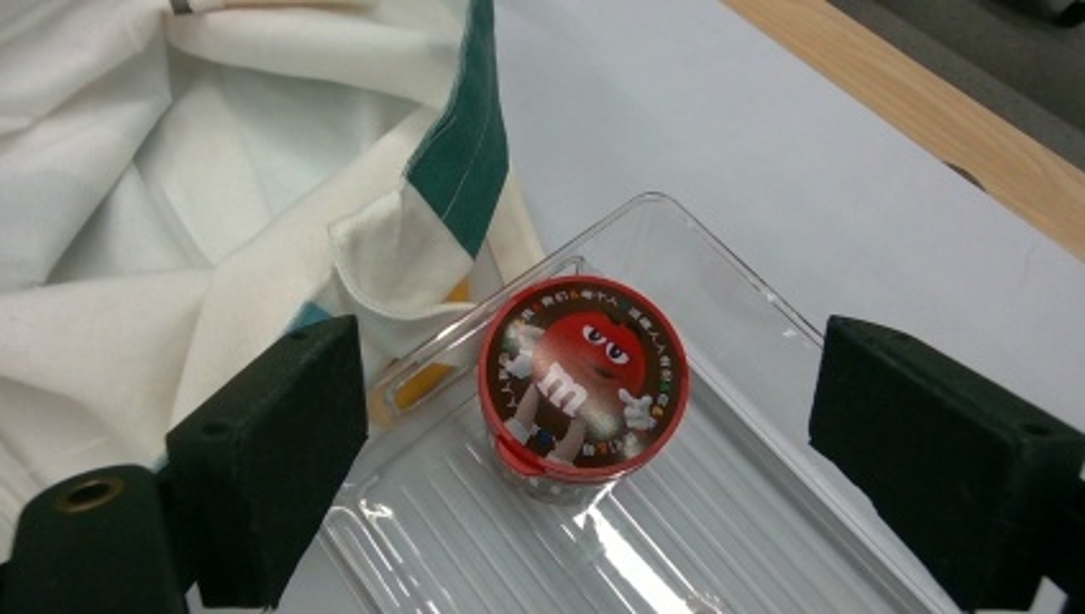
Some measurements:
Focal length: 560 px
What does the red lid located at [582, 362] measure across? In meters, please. 0.062 meters
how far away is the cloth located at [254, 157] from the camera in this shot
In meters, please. 0.290 meters
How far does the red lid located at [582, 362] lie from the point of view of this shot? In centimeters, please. 16.6 centimeters
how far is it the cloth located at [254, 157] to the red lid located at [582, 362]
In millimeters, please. 225 millimeters
